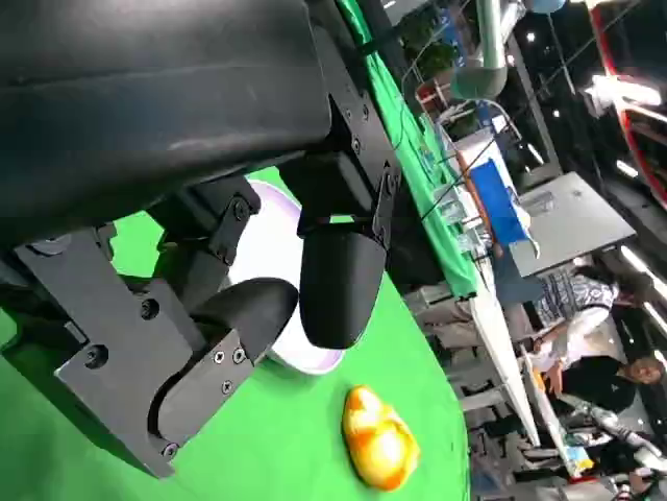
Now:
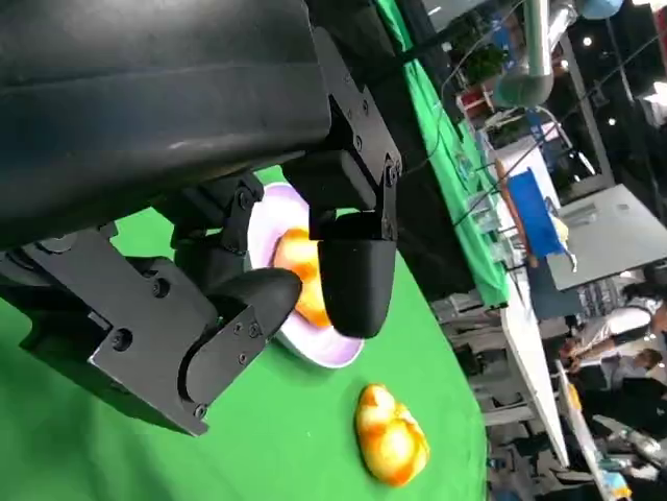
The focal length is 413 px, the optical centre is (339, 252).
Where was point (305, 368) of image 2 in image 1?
[291, 378]
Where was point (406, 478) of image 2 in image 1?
[399, 482]
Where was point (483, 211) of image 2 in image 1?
[448, 203]
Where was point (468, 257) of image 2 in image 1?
[437, 249]
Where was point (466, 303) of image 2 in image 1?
[436, 295]
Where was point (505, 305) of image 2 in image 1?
[474, 295]
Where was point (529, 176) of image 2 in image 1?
[492, 167]
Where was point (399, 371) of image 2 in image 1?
[381, 370]
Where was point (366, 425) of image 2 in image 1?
[354, 430]
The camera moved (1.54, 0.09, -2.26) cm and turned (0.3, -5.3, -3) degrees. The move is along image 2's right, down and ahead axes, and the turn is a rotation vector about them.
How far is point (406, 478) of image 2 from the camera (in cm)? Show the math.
Same point in image 1: (399, 482)
Lens distortion: small
With the camera's turn undone = (399, 482) rotated by (-0.3, 5.3, 3) degrees = (426, 493)
Shift in x = 426 - 406 = 20 px
Pixels from centre = 426 - 339 = 87 px
Depth = (focal length * move right - pixels from centre * move ahead) / shift = (413 * 1.54 - 87 * (-2.26)) / 20 = (636.02 - (-196.62)) / 20 = 832.64 / 20 = 41.6 cm
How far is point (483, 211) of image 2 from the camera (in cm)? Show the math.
Same point in image 1: (448, 203)
Lens distortion: small
With the camera's turn undone = (448, 203) rotated by (-0.3, 5.3, 3) degrees = (492, 211)
Shift in x = 492 - 483 = 9 px, too small to triangulate
Depth ≈ 101.1 cm
